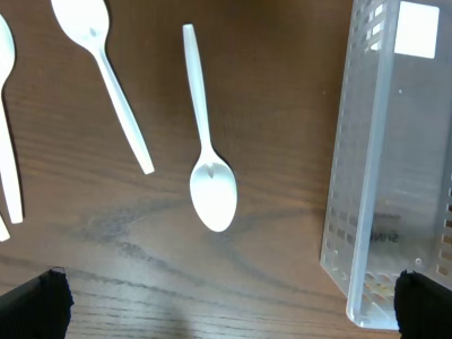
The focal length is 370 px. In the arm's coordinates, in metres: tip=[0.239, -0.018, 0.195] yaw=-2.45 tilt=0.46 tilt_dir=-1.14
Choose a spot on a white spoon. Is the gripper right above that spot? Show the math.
White spoon: pixel (215, 196)
Going straight down, the gripper lands at: (194, 200)
Gap right in the picture ≈ 0.017 m
Gap up in the picture ≈ 0.004 m
Picture right, in the arm's axes = (cos(yaw), sin(yaw)) = (cos(-2.45), sin(-2.45)) = (-0.770, -0.638)
Picture up, in the arm's axes = (-sin(yaw), cos(yaw)) = (0.638, -0.770)
Move = gap right × picture right + gap up × picture up = 0.017 × (-0.770, -0.638) + 0.004 × (0.638, -0.770) = (-0.011, -0.014) m
Target = tip + move = (0.239, -0.018) + (-0.011, -0.014) = (0.228, -0.032) m
Length of the move = √((-0.011)² + (-0.014)²) = 0.018 m
Lined up (within 0.02 m)? 0.018 < 0.02, so yes
